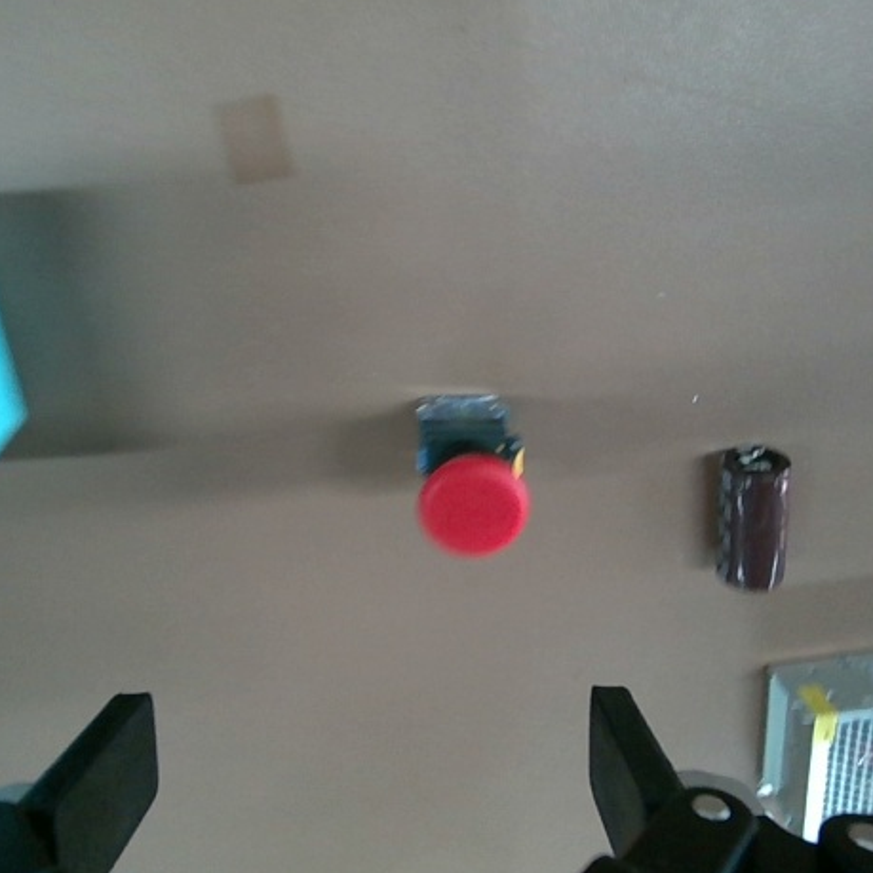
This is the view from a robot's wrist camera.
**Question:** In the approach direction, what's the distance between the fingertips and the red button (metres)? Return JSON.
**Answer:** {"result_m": 0.093}

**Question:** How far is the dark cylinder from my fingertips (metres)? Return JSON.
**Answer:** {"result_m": 0.214}

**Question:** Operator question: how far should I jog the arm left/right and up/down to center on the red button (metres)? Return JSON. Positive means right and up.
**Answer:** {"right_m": 0.026, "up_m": 0.029}

